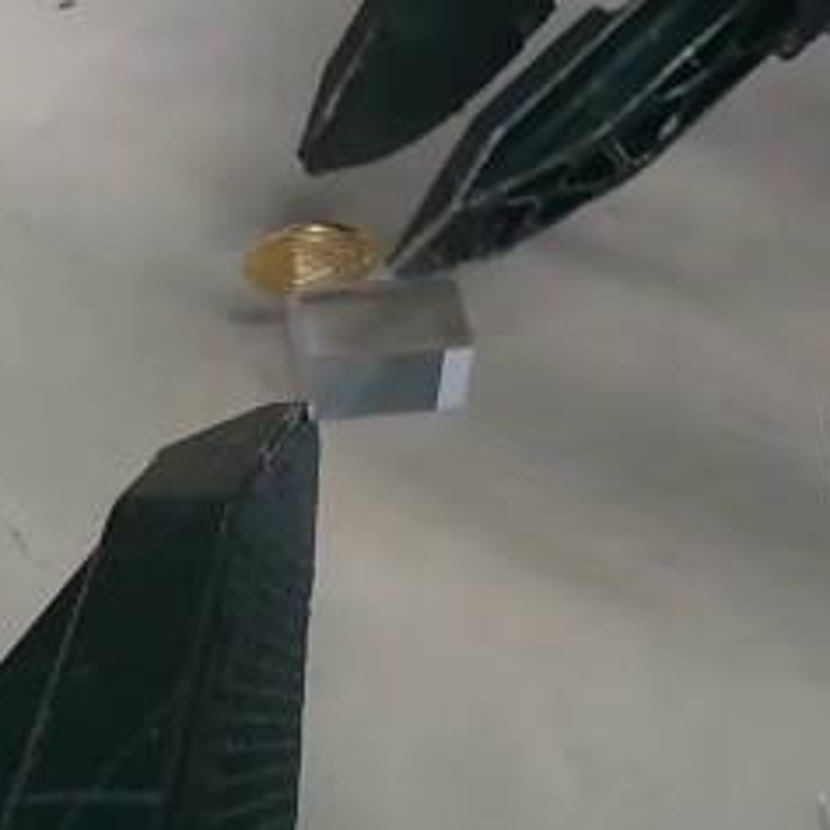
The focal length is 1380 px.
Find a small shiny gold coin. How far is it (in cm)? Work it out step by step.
Location: (306, 257)
Endpoints: (247, 270), (370, 244)
Size in pixels = sqrt((370 - 247)^2 + (270 - 244)^2) = 126 px
Real size: about 2.3 cm
Distance = focal length * real size / size in pixels = 1380 * 2.3 / 126 = 25.2 cm
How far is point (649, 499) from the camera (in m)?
0.238
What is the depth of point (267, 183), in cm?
27.3
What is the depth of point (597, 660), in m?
0.217
